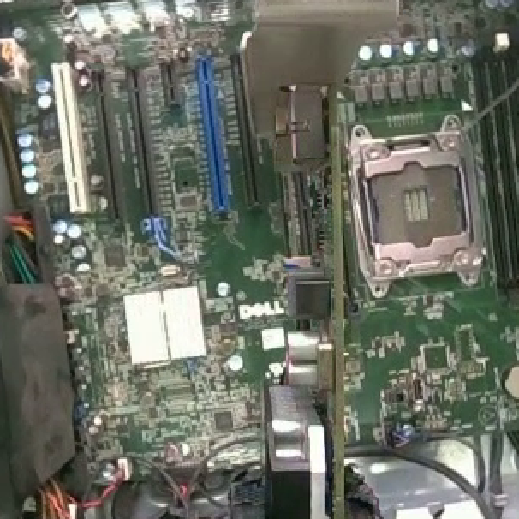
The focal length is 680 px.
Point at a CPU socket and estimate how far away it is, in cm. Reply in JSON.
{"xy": [411, 184], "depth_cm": 40.4}
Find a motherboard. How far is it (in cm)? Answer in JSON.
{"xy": [178, 244], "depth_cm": 40.3}
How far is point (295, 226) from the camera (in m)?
0.40
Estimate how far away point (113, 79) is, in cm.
39.9
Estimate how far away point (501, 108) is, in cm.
40.4
